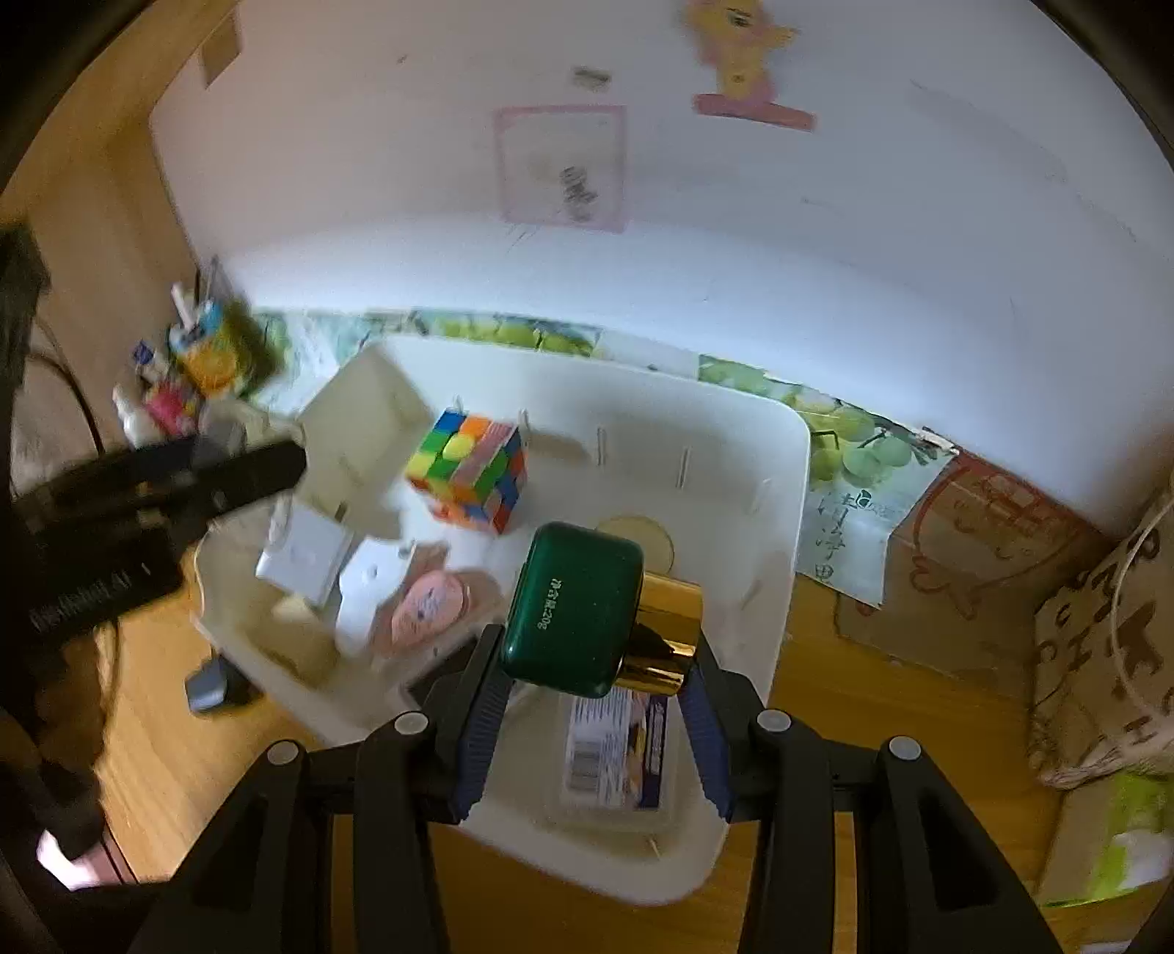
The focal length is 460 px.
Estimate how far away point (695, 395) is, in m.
0.25
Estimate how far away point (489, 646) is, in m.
0.10
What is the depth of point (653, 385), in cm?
25.3
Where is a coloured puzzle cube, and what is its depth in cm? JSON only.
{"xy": [470, 461], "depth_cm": 25.9}
